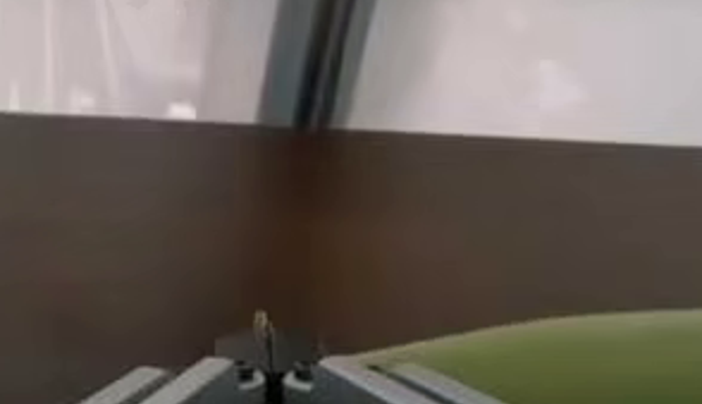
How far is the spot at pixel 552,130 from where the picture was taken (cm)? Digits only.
85.7
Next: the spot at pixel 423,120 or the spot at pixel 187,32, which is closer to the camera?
spot at pixel 187,32
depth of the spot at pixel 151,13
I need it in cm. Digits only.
66.4
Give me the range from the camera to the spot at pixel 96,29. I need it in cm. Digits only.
65.6
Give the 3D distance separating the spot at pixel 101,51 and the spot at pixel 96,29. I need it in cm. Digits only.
2.0
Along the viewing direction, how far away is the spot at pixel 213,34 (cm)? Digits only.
69.3
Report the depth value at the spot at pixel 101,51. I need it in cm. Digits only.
66.7
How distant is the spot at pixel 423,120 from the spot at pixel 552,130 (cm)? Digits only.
14.9
